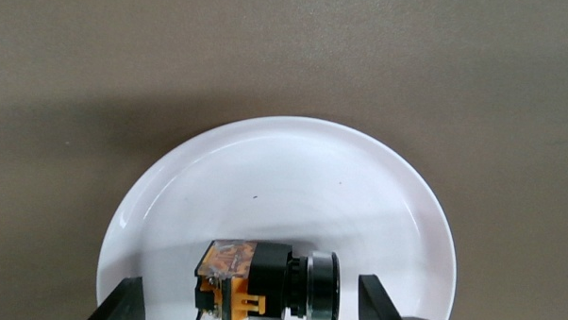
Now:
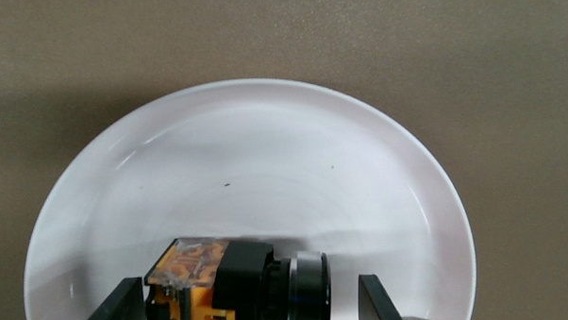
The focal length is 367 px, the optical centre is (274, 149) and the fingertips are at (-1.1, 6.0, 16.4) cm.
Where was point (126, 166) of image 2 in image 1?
[174, 183]
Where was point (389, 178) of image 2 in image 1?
[386, 193]
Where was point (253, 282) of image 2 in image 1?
[279, 275]
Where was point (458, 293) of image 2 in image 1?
[443, 286]
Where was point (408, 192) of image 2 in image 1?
[401, 204]
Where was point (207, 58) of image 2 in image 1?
[240, 96]
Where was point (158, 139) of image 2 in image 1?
[199, 161]
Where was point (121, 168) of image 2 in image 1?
[170, 184]
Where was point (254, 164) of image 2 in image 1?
[276, 181]
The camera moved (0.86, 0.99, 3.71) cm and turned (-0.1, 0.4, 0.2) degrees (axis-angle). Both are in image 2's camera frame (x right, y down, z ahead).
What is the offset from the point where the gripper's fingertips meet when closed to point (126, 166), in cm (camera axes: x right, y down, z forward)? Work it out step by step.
Same point in image 1: (174, 183)
Lens distortion: small
Corrected for the turn = (174, 183) rotated by (0.1, -0.4, -0.2) degrees = (171, 183)
Shift in x = 171 - 126 = 45 px
Pixels from centre = 171 - 274 = -103 px
Depth = (focal length * move right - pixels from centre * move ahead) / shift = (367 * 0.86 - (-103) * 3.71) / 45 = (315.62 - (-382.13)) / 45 = 697.75 / 45 = 15.5 cm
Right of the camera = (x - centre x) * depth / focal length = (126 - 274) * 15.5 / 367 = -6.3 cm
Down from the camera = (y - centre y) * depth / focal length = (166 - 149) * 15.5 / 367 = 0.7 cm
Offset = (right, down, depth) - fingertips = (-6.3, 0.7, 15.5) - (-1.1, 6.0, 16.4) = (-5.2, -5.3, -0.9) cm
Is that point where the fingertips would close? no
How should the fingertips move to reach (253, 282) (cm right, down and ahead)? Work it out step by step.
Same point in image 1: (279, 275)
Lens distortion: small
Corrected for the turn = (279, 275) rotated by (0.1, -0.4, -0.2) degrees = (277, 274)
Shift in x = 277 - 253 = 24 px
Pixels from centre = 277 - 274 = 3 px
Depth = (focal length * move right - pixels from centre * move ahead) / shift = (367 * 0.86 - 3 * 3.71) / 24 = (315.62 - 11.13) / 24 = 304.49 / 24 = 12.7 cm
Right of the camera = (x - centre x) * depth / focal length = (253 - 274) * 12.7 / 367 = -0.7 cm
Down from the camera = (y - centre y) * depth / focal length = (282 - 149) * 12.7 / 367 = 4.6 cm
Offset = (right, down, depth) - fingertips = (-0.7, 4.6, 12.7) - (-1.1, 6.0, 16.4) = (0.4, -1.4, -3.7) cm
Is that point where the fingertips would close? maybe
